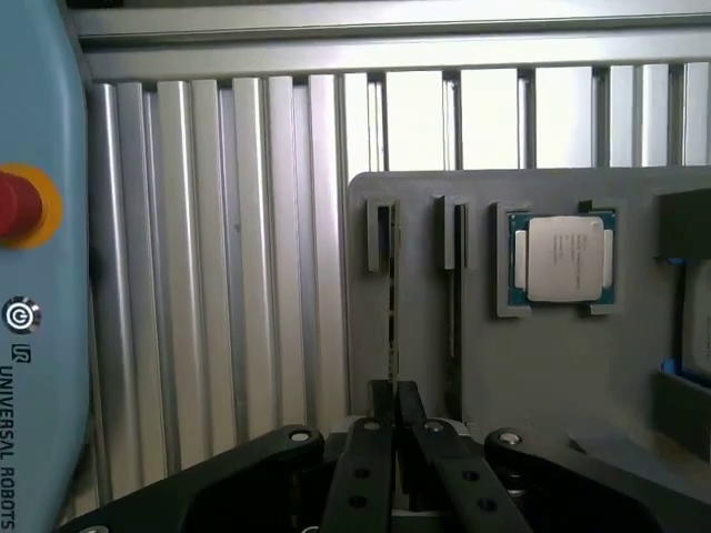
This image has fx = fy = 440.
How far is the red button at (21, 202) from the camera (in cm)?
18.9
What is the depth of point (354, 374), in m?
0.24
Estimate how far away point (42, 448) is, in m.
0.20
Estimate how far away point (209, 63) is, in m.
0.23
